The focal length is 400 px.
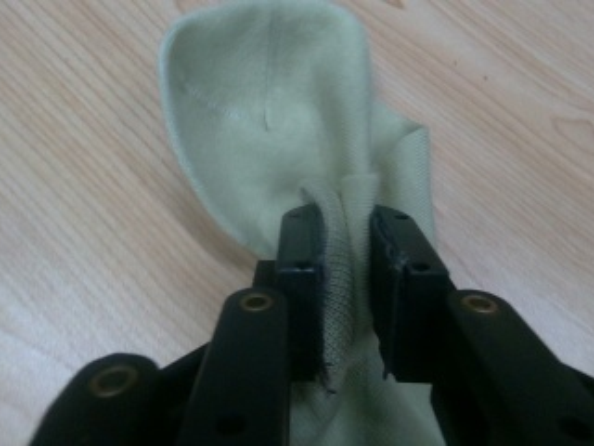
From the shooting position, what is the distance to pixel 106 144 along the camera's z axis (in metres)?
0.117

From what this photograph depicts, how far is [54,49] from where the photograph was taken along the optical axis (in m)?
0.124

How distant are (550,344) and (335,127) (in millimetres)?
86

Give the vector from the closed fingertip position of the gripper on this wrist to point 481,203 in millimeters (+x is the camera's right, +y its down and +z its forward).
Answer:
(45, -12, 9)

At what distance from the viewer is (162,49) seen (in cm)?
9.7

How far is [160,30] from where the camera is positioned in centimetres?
12.8

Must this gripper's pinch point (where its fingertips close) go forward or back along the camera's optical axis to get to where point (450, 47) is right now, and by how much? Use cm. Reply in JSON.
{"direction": "forward", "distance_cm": 2.3}

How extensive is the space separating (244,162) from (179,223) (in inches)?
1.12

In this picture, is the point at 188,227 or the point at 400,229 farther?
the point at 188,227

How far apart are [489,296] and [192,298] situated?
73mm

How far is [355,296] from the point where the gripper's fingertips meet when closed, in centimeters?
2.3

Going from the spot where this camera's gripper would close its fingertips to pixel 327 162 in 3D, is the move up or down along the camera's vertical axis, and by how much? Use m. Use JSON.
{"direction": "up", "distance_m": 0.022}

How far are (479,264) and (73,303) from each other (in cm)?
11.3

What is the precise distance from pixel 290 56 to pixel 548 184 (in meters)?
0.089

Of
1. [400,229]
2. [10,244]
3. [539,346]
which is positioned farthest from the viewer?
[10,244]

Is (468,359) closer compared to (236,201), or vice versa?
(468,359)

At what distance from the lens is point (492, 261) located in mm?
117

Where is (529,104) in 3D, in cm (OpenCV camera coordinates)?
(7.7, -3.9, 13.1)

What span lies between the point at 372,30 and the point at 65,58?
97 mm

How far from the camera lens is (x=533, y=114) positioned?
0.428 feet

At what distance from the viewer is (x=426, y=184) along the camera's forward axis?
0.105 m

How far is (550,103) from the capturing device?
13.2cm

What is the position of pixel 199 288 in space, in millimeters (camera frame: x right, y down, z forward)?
(-26, 18, 109)

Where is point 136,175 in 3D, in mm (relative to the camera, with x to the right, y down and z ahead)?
(-46, -14, 116)

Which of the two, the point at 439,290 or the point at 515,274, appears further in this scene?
the point at 515,274

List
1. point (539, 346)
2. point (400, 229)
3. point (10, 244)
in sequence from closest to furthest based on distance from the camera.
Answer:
point (539, 346), point (400, 229), point (10, 244)

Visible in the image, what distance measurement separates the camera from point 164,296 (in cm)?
10.8
